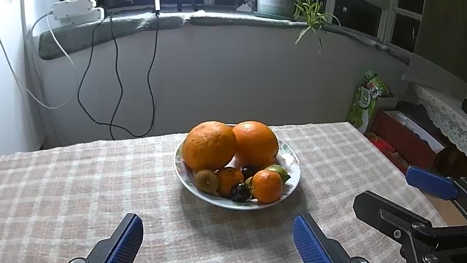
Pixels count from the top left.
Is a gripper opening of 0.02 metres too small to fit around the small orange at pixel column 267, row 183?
Yep.
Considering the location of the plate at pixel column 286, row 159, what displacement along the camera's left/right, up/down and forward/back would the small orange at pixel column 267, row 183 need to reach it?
0.049 metres right, 0.024 metres up, 0.091 metres forward.
